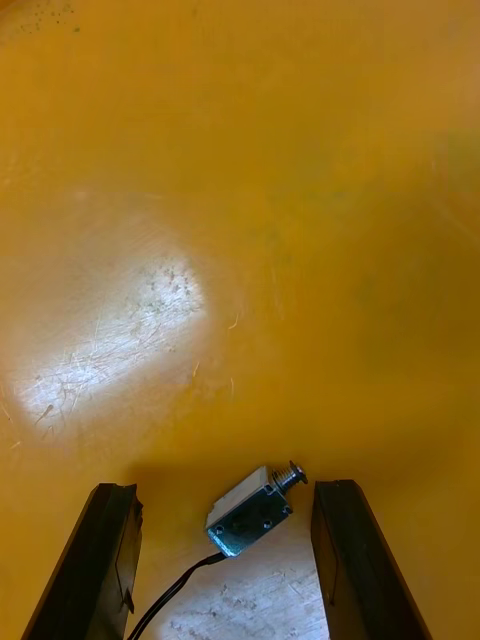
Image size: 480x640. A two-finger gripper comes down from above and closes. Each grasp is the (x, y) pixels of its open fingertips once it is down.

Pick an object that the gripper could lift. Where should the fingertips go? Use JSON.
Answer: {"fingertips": [[210, 455], [290, 556]]}

